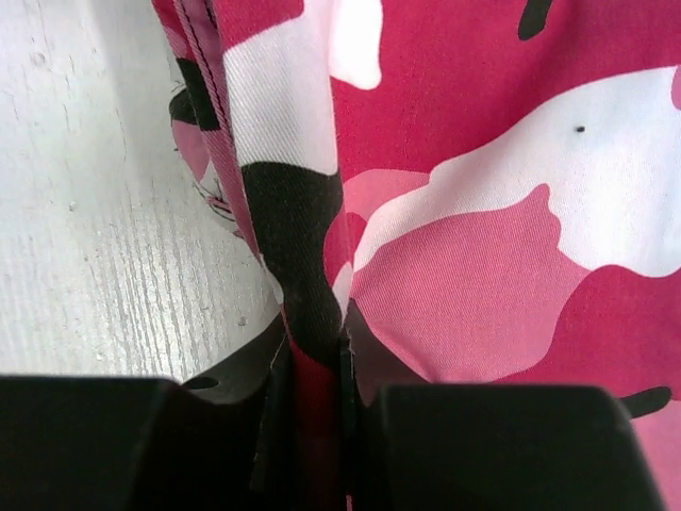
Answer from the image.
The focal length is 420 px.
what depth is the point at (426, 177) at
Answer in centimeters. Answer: It's roughly 14.4 centimeters from the lens.
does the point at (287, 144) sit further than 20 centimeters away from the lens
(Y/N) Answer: N
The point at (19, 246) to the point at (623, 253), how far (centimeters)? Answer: 22.8 centimeters or so.
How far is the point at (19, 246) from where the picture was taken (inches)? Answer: Around 6.1 inches.
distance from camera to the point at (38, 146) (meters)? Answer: The camera is 0.152 meters from the point at (38, 146).
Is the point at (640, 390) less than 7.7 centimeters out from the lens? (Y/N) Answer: N
